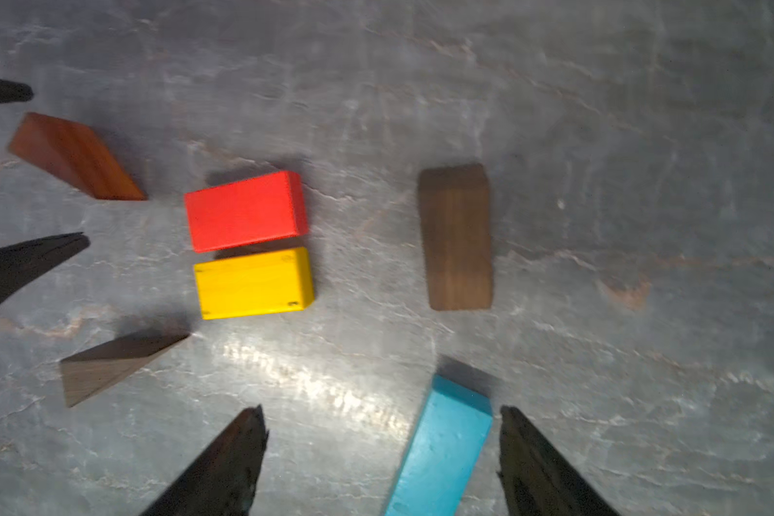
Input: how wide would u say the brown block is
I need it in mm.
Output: 29 millimetres
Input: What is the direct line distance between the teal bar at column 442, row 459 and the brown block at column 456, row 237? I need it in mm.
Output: 96 millimetres
